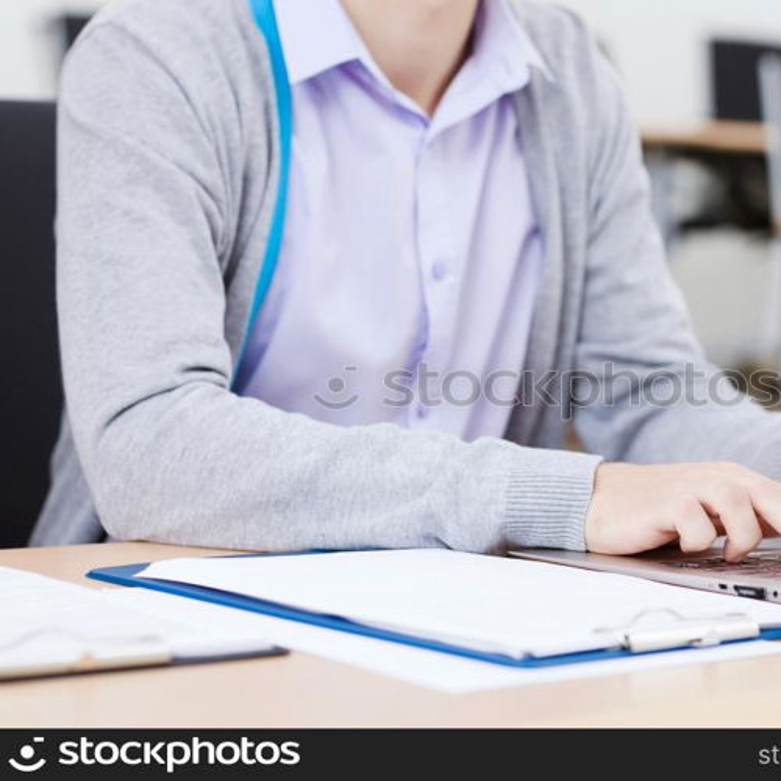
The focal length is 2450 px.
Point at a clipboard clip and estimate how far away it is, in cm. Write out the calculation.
Position in the image: (680, 630)
Edge pixels: (597, 631), (758, 627)
Size in pixels = √((758 - 597)² + (631 - 627)²) = 161 px
True size ≈ 8.0 cm
Depth = focal length × true size / size in pixels = 2450 × 8.0 / 161 = 121.7 cm
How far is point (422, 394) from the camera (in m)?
1.914
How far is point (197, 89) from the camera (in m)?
1.738
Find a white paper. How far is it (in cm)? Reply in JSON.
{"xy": [420, 659], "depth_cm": 116.5}
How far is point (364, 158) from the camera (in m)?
1.884
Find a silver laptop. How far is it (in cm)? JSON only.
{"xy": [706, 570], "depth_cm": 140.6}
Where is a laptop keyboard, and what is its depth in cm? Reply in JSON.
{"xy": [756, 566], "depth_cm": 144.2}
